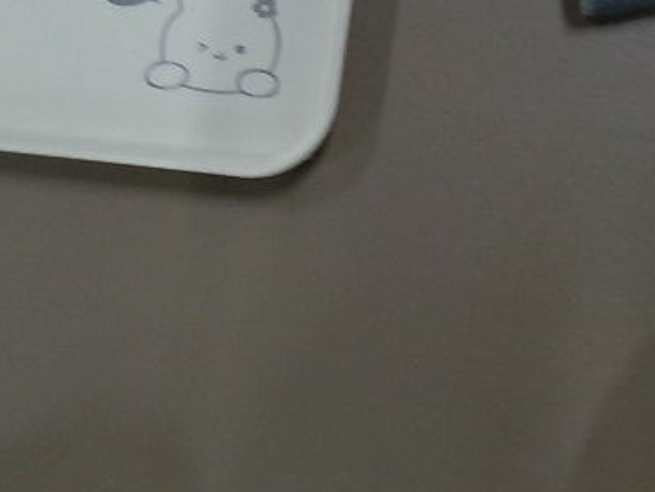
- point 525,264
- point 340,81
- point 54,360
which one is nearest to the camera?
point 525,264

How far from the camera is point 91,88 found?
373 mm

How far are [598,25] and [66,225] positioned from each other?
242 mm

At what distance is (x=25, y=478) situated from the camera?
14.49 inches

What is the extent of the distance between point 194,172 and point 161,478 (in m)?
0.129

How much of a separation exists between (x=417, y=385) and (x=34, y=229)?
7.15 inches

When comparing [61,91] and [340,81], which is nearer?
[340,81]

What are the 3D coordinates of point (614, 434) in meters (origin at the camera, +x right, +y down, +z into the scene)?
(0.111, 0.073, 0.310)

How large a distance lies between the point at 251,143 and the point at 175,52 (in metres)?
0.054

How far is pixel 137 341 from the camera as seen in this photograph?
36.1cm

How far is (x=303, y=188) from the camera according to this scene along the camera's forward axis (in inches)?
13.69

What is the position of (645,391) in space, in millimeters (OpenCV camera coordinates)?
(123, 56, 309)

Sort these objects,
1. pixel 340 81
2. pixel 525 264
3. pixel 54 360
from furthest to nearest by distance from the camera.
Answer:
1. pixel 54 360
2. pixel 340 81
3. pixel 525 264

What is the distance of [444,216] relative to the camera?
1.091 feet

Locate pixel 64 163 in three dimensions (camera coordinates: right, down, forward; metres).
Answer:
(-0.115, -0.037, 0.375)

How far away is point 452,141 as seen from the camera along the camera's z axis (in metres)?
0.334

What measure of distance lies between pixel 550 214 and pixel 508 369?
6.4 centimetres

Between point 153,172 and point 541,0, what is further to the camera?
point 153,172

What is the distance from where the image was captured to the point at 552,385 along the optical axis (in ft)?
1.042

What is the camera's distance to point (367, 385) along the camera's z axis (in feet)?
1.101

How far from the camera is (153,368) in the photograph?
1.175 feet

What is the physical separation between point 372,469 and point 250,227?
0.367 feet

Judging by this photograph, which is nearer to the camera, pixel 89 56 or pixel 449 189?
pixel 449 189
